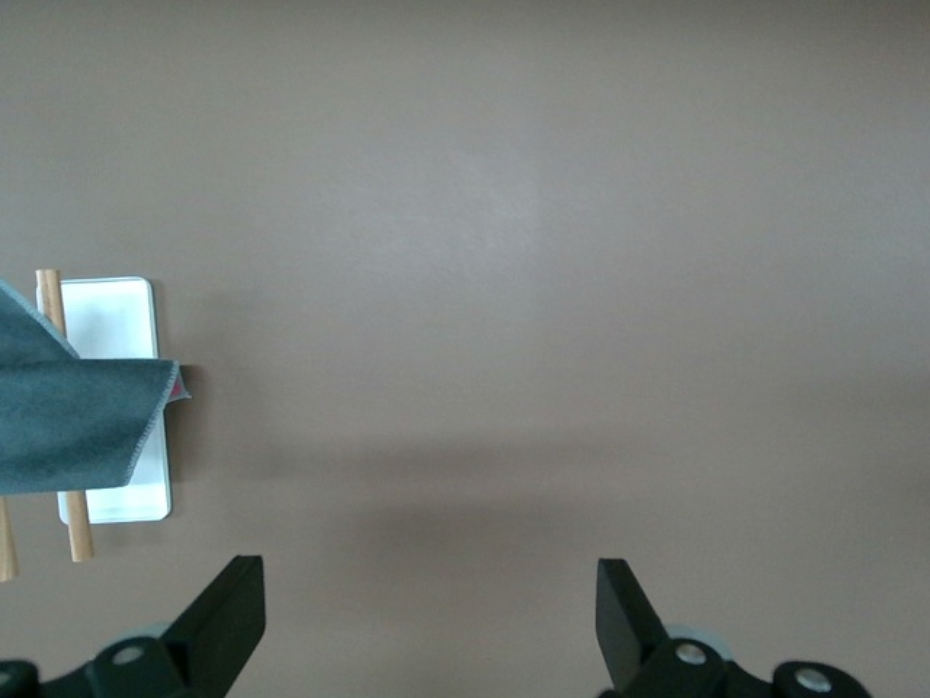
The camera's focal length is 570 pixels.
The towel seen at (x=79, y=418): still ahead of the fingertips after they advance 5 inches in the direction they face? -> yes
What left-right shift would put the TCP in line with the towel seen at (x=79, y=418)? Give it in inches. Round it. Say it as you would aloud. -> left twelve inches
